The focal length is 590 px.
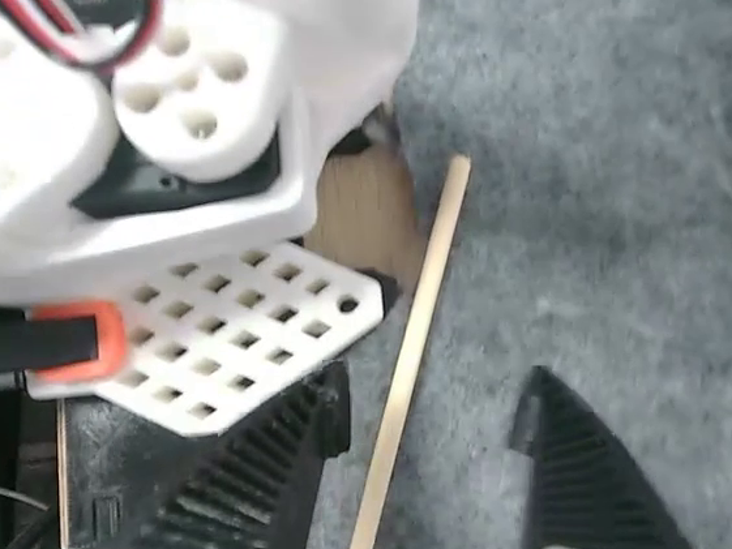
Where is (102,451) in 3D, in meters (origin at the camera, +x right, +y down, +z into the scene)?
(-0.067, 0.045, 0.153)

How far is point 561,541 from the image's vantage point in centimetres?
8.1

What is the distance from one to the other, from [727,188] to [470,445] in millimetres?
103

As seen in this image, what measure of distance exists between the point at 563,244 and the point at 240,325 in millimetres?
90

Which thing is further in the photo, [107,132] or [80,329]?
[80,329]

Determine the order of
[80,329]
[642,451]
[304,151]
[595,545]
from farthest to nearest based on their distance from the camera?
[642,451] → [80,329] → [304,151] → [595,545]

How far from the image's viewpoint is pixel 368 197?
164 mm

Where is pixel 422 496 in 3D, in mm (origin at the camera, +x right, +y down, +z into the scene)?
(15, 58, 154)

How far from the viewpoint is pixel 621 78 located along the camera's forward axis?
0.565 feet

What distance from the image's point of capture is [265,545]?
0.082 m

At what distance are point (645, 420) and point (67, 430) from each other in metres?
0.152

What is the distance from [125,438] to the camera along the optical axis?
0.154 meters

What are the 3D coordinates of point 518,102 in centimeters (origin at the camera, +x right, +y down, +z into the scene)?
(4.4, -5.0, 17.0)

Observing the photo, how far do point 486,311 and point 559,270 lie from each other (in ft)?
0.077

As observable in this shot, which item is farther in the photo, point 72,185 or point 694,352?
point 694,352

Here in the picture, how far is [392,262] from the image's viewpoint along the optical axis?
0.162 m

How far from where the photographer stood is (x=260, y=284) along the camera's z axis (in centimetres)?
14.5

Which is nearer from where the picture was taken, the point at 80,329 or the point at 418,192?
the point at 80,329

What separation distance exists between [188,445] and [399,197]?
0.086 meters

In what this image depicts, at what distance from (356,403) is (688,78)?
13.4 cm

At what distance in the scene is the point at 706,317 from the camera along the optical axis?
0.162m

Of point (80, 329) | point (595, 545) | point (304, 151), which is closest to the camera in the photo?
point (595, 545)

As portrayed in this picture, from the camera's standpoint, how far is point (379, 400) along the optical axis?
0.158 meters
